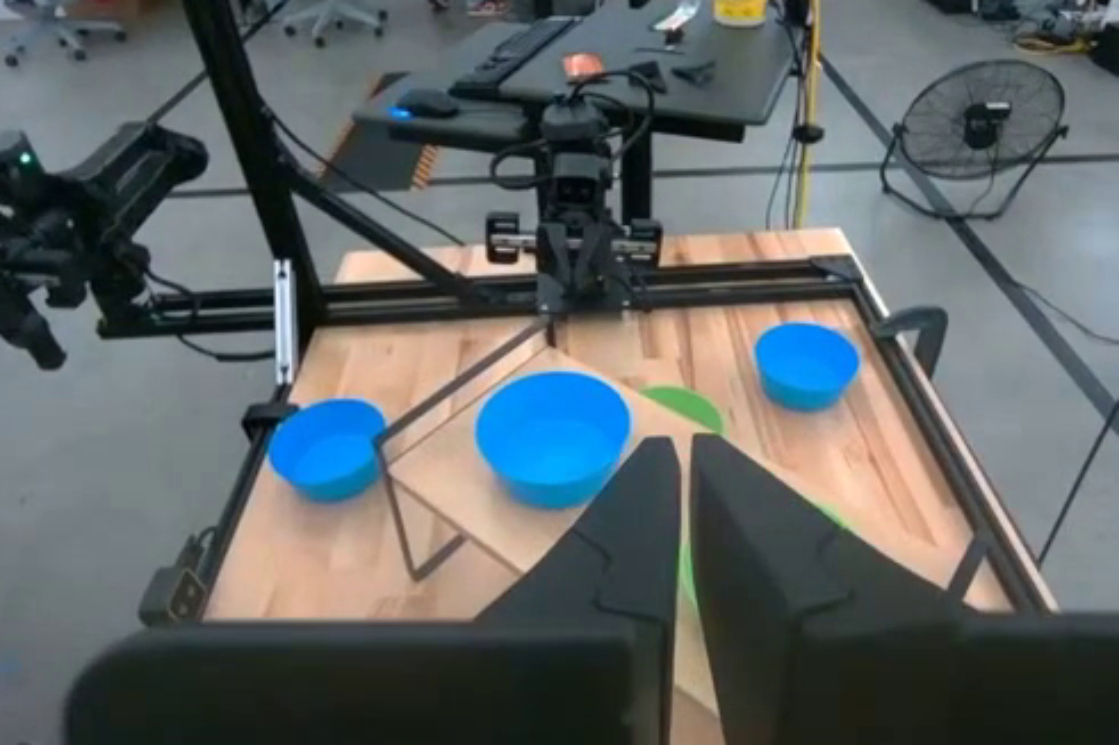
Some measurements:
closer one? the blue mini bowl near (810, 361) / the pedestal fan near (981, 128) the blue mini bowl
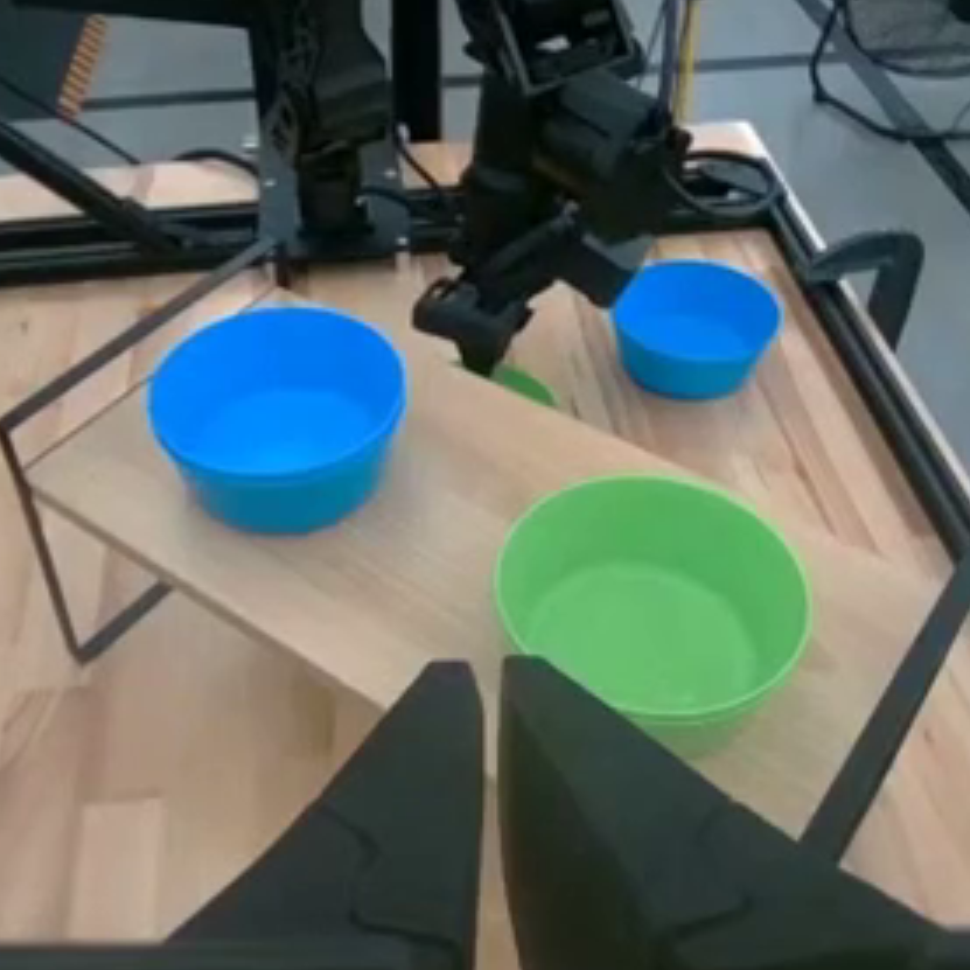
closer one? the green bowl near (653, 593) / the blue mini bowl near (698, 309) the green bowl
